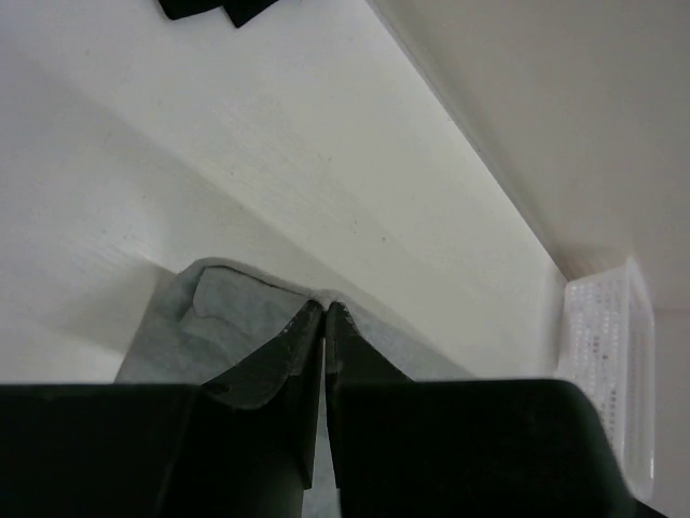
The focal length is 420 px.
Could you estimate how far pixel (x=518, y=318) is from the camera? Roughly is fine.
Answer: Pixel (x=518, y=318) has a depth from the camera of 596 mm.
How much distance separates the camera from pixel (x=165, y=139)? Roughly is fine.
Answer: Along the camera's viewing axis, pixel (x=165, y=139) is 252 mm out.
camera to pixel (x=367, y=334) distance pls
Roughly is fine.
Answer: The image puts pixel (x=367, y=334) at a depth of 368 mm.
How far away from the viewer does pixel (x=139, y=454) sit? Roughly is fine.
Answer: From where the picture was taken, pixel (x=139, y=454) is about 31 mm away.
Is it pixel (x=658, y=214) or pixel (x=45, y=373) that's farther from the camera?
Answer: Of pixel (x=658, y=214) and pixel (x=45, y=373), the one farther from the camera is pixel (x=658, y=214).
